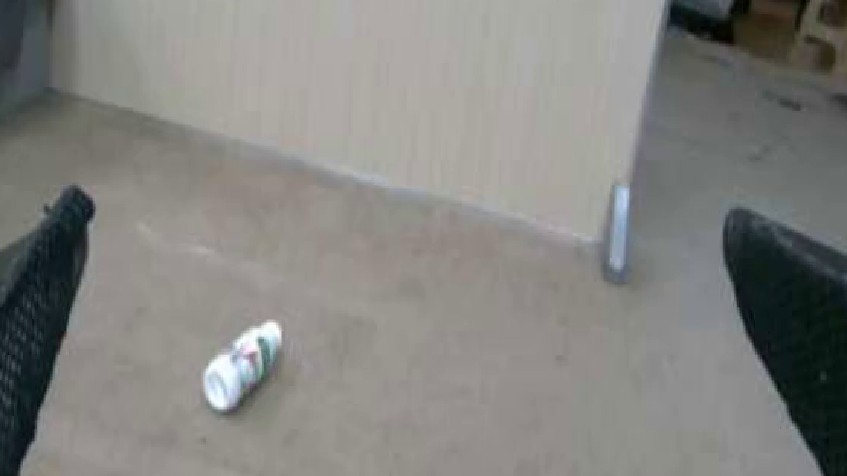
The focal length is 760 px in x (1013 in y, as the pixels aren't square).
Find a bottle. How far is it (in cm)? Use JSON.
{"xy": [240, 365], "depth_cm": 90.5}
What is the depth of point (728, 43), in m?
4.00
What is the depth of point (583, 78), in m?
1.44
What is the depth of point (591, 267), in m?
1.43
